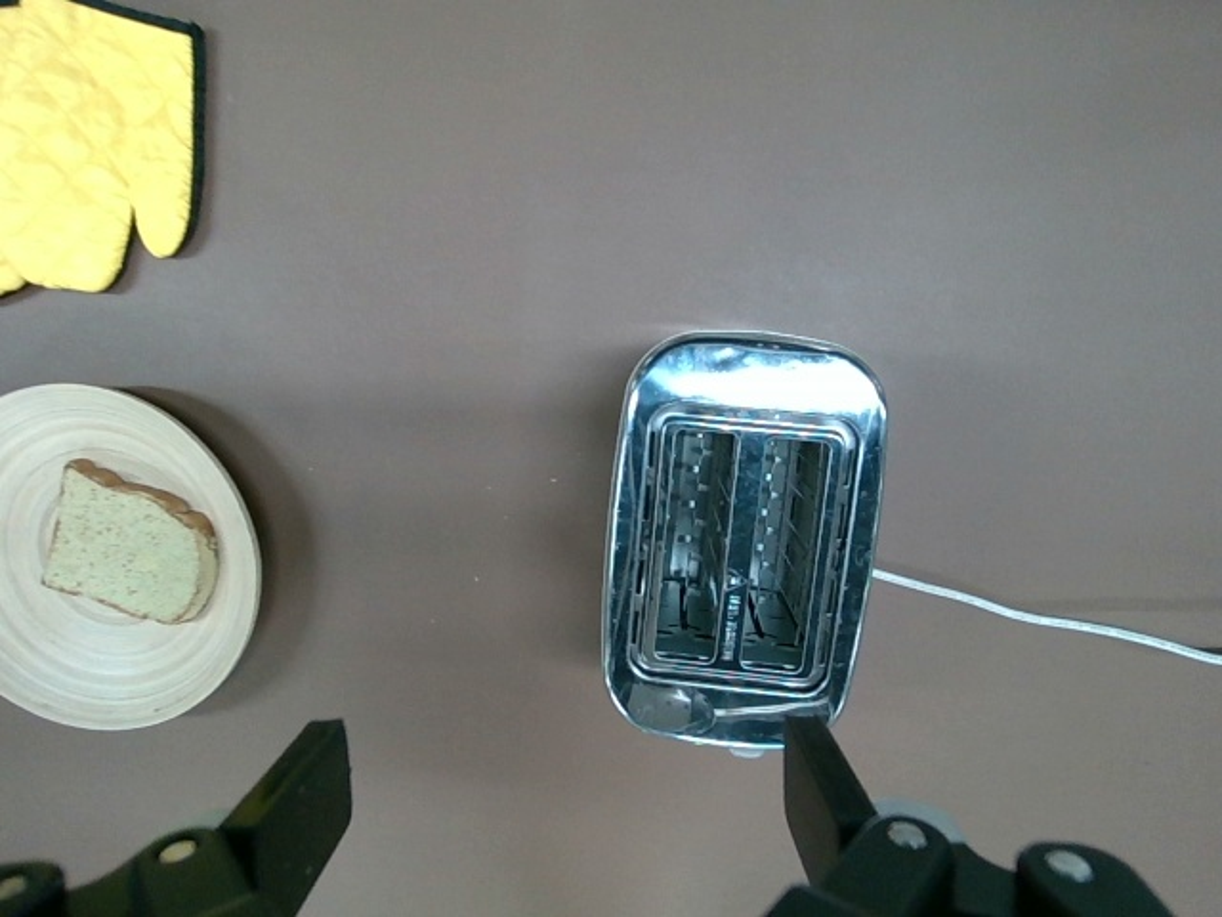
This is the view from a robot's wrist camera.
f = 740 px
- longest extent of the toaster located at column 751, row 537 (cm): 24.3
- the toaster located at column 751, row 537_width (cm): 15.3
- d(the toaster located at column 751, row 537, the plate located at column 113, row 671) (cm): 58.8
